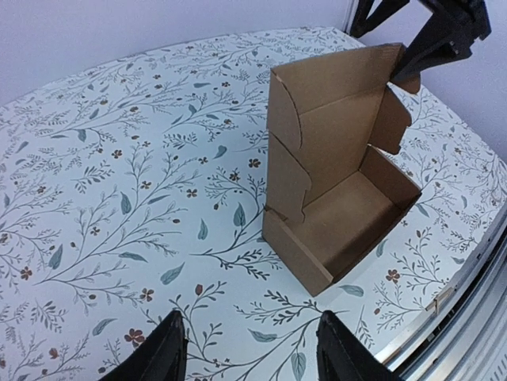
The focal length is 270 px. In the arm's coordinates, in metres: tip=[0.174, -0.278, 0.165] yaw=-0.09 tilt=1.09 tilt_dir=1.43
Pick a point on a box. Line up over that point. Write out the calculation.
Box: at (338, 194)
Where the gripper would land: (234, 349)
Offset right in the picture: about 0.128 m
Offset up in the picture: about 0.183 m
Picture right, in the arm's axes = (cos(yaw), sin(yaw)) = (cos(-0.09), sin(-0.09)) = (0.996, -0.090)
Picture up, in the arm's axes = (-sin(yaw), cos(yaw)) = (0.090, 0.996)
Move = offset right * picture right + offset up * picture up = 0.128 * (0.996, -0.090) + 0.183 * (0.090, 0.996) = (0.144, 0.171) m
New position = tip + move = (0.174, -0.278) + (0.144, 0.171) = (0.318, -0.107) m
Distance to move = sqrt(0.144^2 + 0.171^2) = 0.224 m
Lined up before moving (within 0.02 m)? 0.224 >= 0.02, so no
